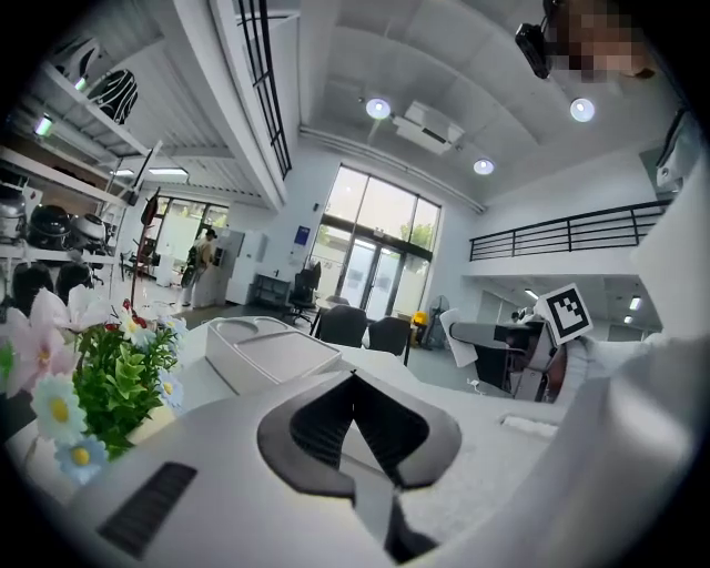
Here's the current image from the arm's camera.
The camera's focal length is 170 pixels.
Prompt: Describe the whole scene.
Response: A fisheye view shows a bright, high-ceilinged room with white walls, tall windows and an upper level with black railings. A black gripper is in the foreground, with flowers and green leaves to the left and a white container behind it. Farther back are dark chairs, shelves holding various items, and a person standing on the left.

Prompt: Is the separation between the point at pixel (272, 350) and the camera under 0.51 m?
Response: yes

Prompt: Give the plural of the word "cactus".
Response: Cacti or cactuses.

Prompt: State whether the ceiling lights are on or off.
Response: They are on.

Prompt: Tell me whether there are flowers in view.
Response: Yes, on the left.

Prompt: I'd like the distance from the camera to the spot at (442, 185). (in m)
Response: 4.31

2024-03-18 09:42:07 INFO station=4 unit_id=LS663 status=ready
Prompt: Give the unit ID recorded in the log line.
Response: The unit ID is LS663.

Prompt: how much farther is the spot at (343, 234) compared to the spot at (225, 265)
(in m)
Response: 1.17

